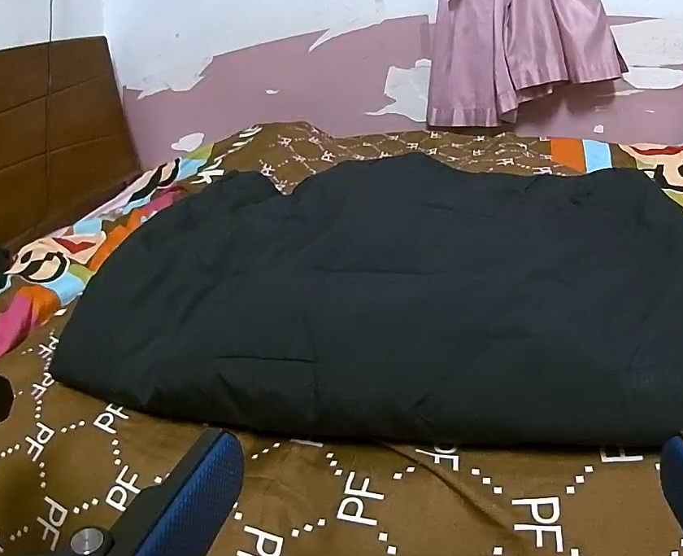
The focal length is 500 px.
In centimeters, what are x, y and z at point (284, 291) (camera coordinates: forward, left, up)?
(31.6, 3.6, -0.9)

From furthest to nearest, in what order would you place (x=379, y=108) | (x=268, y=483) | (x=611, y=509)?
(x=379, y=108) → (x=268, y=483) → (x=611, y=509)

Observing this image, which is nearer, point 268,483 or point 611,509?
point 611,509

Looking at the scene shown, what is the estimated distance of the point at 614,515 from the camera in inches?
8.62

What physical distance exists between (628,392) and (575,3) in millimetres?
1139

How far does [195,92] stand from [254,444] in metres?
1.342

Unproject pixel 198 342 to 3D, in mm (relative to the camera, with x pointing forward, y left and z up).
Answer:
(323, 96, -41)

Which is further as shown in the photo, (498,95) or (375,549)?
(498,95)

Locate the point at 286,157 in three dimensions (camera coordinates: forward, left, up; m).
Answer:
(1.016, 0.119, 0.245)

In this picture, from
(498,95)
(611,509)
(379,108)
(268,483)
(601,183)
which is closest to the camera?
(611,509)

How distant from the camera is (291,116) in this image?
4.540 ft

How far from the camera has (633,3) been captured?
0.981m

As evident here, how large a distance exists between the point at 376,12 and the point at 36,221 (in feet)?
3.340

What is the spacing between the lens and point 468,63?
1127 mm

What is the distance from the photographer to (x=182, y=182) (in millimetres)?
1073

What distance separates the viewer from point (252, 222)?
394mm

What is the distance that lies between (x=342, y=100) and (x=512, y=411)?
3.984 feet

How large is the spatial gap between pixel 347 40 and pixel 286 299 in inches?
44.91

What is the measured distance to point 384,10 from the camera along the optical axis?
46.84 inches

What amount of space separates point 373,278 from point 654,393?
17.5cm

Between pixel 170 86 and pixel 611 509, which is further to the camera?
pixel 170 86

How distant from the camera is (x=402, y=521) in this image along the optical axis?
0.253m

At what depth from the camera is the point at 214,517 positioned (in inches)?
3.84
